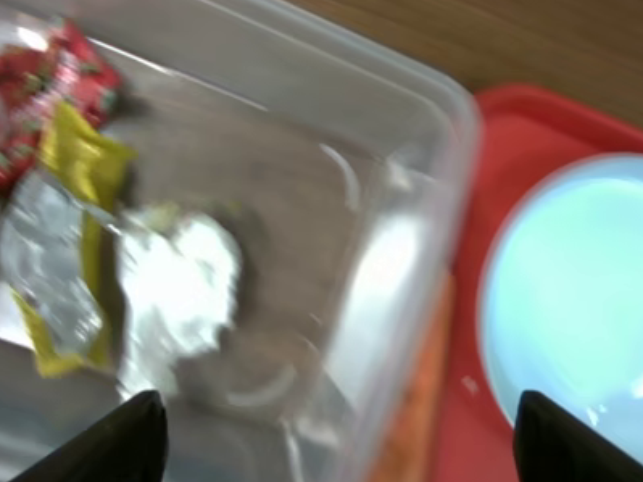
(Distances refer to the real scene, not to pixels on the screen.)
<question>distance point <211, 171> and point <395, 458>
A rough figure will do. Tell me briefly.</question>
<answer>roughly 172 mm</answer>
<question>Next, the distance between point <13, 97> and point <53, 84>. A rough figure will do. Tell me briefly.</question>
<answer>About 19 mm apart.</answer>
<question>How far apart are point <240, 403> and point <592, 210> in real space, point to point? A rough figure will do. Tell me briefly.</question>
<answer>226 mm</answer>
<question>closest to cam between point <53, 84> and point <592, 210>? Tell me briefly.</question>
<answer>Point <53, 84>, it seems.</answer>
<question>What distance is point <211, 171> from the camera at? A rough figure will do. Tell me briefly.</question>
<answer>280 mm, roughly.</answer>
